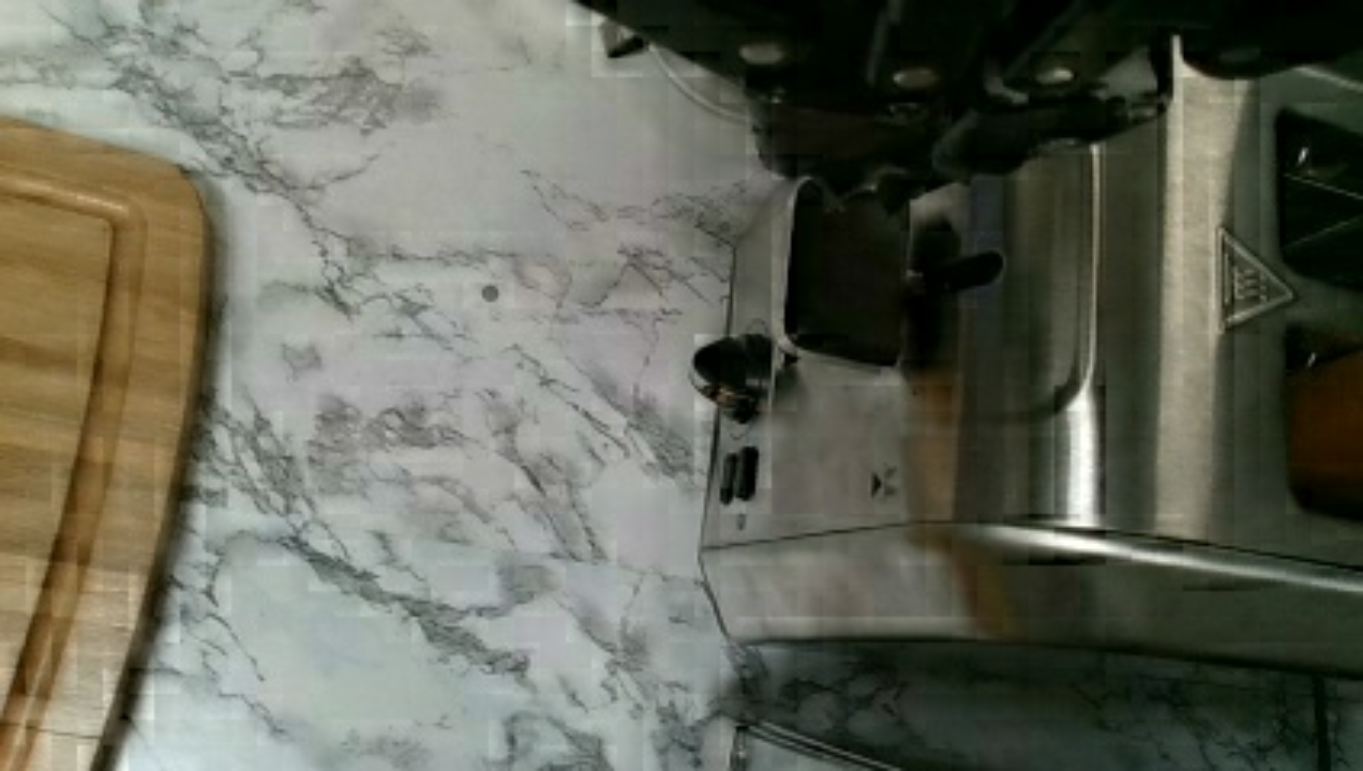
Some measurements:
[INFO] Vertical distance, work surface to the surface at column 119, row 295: 17 mm
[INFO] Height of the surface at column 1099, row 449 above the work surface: 180 mm
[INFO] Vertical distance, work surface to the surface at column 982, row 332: 167 mm
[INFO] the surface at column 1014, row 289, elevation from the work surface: 174 mm
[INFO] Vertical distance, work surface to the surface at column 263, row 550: 0 mm
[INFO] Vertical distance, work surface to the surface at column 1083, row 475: 178 mm
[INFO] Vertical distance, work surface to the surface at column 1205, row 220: 186 mm
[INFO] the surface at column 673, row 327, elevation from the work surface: 0 mm
